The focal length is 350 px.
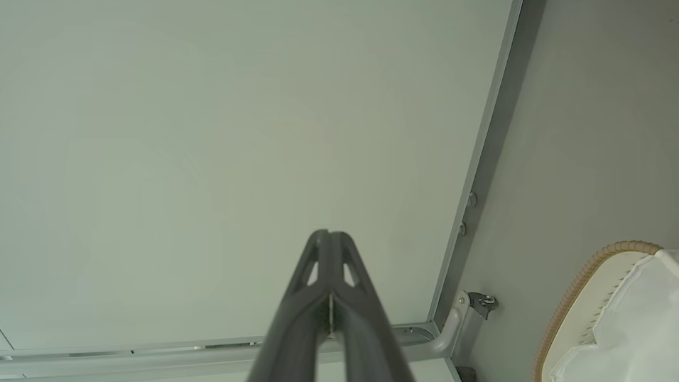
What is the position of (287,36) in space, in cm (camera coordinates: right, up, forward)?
(-9.1, 26.7, 61.4)

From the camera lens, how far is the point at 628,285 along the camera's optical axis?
40.2cm

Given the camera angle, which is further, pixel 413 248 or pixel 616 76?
pixel 413 248

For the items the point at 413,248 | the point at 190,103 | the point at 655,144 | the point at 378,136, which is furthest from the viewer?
the point at 413,248

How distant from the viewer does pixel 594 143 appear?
22.38 inches

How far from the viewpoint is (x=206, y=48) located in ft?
1.967

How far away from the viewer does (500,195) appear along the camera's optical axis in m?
0.812

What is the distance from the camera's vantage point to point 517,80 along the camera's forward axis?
0.736m

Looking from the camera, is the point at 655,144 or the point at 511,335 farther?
the point at 511,335

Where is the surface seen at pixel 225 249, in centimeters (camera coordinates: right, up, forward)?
(-26.1, -13.5, 78.1)

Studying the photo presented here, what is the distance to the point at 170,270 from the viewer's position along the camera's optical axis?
777 millimetres

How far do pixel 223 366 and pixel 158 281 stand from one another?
0.865 ft

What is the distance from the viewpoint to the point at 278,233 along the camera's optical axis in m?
0.791

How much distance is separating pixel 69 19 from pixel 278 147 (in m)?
0.396

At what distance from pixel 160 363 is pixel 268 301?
303mm

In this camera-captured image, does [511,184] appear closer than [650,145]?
No

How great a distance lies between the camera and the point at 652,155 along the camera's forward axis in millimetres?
478

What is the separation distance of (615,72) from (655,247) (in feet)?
1.068

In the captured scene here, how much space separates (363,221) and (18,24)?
0.719 m

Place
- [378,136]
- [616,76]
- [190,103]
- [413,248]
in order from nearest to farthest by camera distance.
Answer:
[616,76] → [190,103] → [378,136] → [413,248]

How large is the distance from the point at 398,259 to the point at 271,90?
511 mm

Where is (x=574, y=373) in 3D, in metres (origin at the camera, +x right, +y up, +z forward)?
(0.315, -0.245, 0.463)

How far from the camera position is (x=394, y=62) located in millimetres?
660
